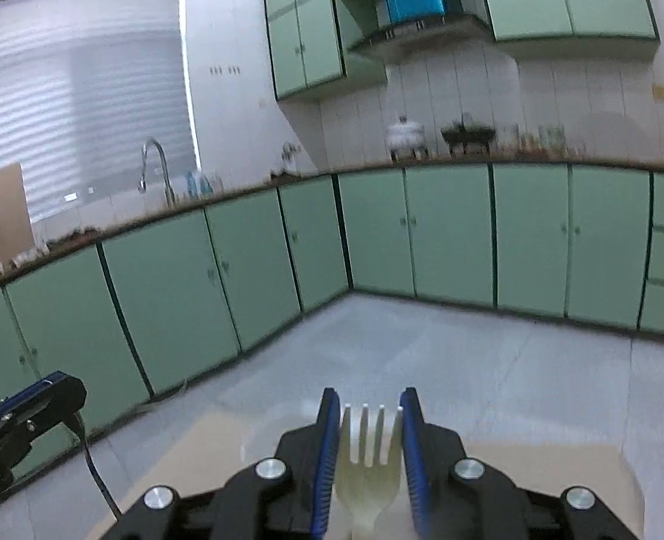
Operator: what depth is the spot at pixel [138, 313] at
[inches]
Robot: 53.1 inches from the camera.
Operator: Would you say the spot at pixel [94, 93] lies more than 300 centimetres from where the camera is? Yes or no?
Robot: No
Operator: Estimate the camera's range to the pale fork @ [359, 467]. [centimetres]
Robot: It's roughly 10.9 centimetres from the lens.
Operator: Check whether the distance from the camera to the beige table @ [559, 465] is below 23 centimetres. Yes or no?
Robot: No
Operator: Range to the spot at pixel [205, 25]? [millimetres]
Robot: The spot at pixel [205, 25] sits about 1892 millimetres away.
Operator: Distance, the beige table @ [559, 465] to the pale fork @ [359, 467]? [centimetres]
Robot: 33.3 centimetres or so.
